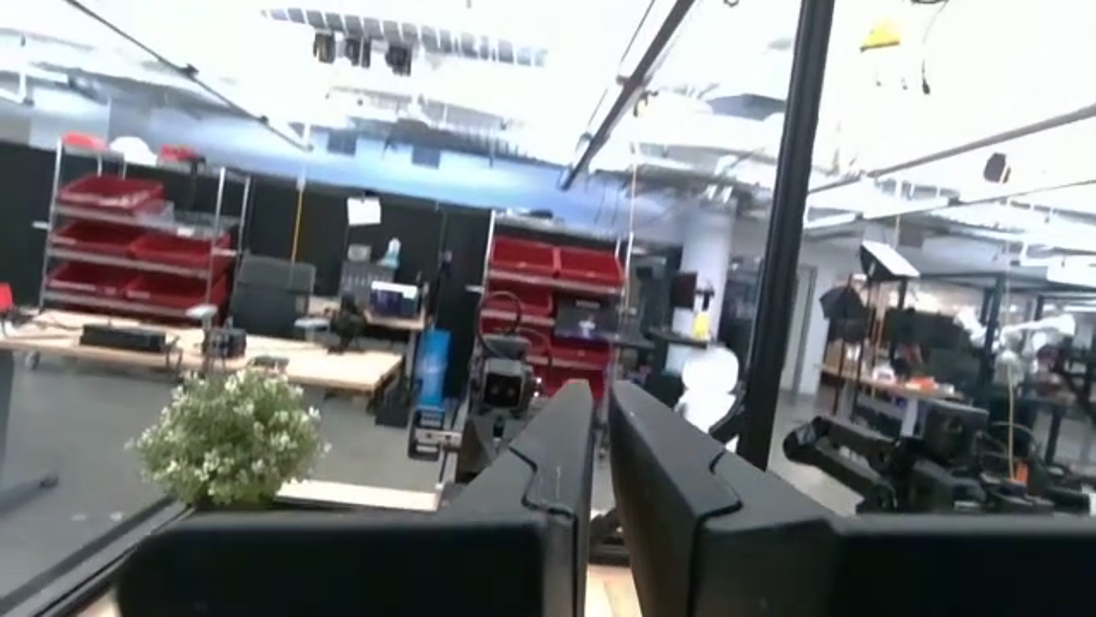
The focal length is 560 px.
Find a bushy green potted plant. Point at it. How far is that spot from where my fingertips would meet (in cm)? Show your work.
Where the fingertips would meet: at (603, 410), depth ≈ 11.0 cm
Bushy green potted plant: at (230, 444), depth ≈ 59.5 cm
Forward = object depth − fingertip depth = 59.5 − 11.0 = 48.5 cm
Right of the fingertips ≈ -35.9 cm
Down from the fingertips ≈ 12.3 cm
Distance = √(forward² + right² + down²) = √(48.5² + (-35.9)² + 12.3²) = 61.6 cm
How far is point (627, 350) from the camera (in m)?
4.392
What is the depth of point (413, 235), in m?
4.902
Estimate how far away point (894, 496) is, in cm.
78.7
